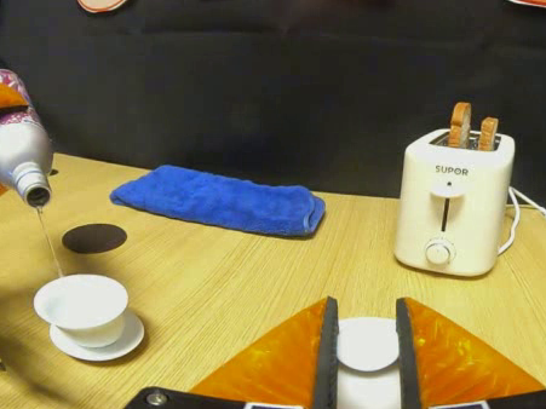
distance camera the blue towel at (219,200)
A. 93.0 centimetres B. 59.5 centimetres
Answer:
B
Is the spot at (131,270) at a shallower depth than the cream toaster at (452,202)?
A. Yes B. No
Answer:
B
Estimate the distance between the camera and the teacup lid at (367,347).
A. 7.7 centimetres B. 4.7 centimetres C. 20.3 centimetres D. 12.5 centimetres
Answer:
D
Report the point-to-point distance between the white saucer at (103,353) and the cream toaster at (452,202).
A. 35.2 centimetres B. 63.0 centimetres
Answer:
A
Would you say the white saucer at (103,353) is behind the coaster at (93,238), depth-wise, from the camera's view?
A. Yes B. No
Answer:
B
